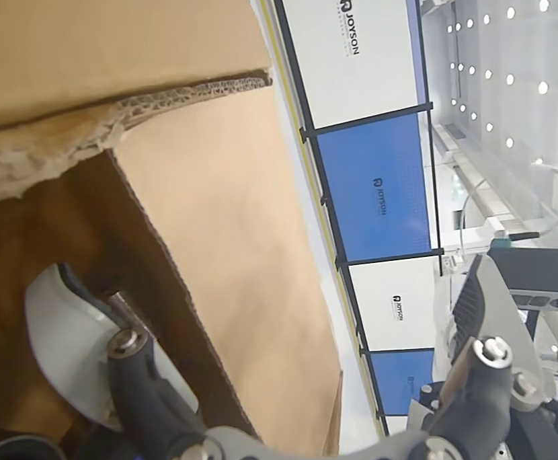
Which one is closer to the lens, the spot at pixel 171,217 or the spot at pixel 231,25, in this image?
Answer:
the spot at pixel 171,217
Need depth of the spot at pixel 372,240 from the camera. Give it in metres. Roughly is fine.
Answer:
approx. 3.3 m
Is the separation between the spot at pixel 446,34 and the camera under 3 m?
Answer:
no
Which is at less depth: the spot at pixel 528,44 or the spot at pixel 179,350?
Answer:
the spot at pixel 179,350
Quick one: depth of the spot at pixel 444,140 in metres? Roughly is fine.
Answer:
approx. 5.8 m
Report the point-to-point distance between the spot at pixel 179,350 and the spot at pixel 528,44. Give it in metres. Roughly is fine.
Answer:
approx. 6.9 m
